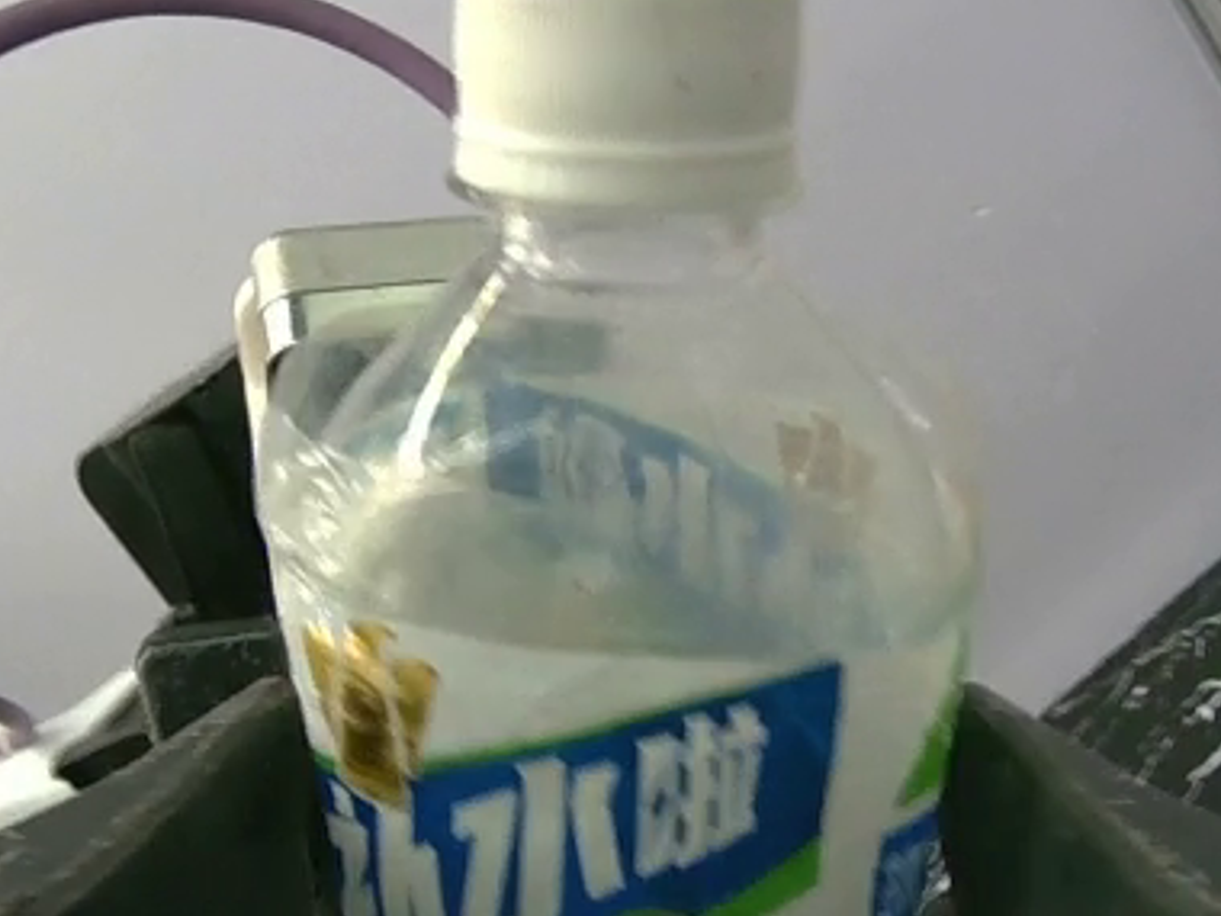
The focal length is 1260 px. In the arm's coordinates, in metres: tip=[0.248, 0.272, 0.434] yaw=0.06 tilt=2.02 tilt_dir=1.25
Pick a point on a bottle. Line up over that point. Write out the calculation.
Bottle: at (624, 557)
Going straight down, the gripper lands: below the image
Offset right in the image ≈ 0.020 m
Offset up in the image ≈ -0.039 m (measured in the arm's xy plane; from this camera angle, the point appears above the landing spot)
Image right, in the arm's axes = (cos(yaw), sin(yaw)) = (cos(0.06), sin(0.06)) = (0.998, 0.060)
Image up, in the arm's axes = (-sin(yaw), cos(yaw)) = (-0.060, 0.998)
Move = offset right × image right + offset up × image up = 0.020 × (0.998, 0.060) + (-0.039) × (-0.060, 0.998) = (0.022, -0.038) m
Target = tip + move = (0.248, 0.272) + (0.022, -0.038) = (0.270, 0.234) m
Distance to move = √(0.022² + (-0.038)²) = 0.044 m
Lined up before the move (within 0.02 m)? 0.044 ≥ 0.02, so no
